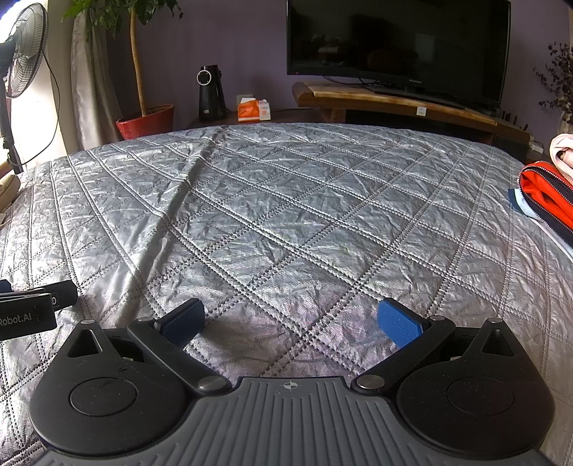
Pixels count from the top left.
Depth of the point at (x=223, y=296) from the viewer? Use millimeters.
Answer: 165 millimeters
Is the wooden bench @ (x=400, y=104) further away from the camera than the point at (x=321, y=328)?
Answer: Yep
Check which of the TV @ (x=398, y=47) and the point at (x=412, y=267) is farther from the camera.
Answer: The TV @ (x=398, y=47)
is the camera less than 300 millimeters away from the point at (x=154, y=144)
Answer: Nope
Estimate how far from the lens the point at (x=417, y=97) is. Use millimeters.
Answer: 900 millimeters
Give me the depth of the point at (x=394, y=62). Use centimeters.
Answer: 85.0 centimeters
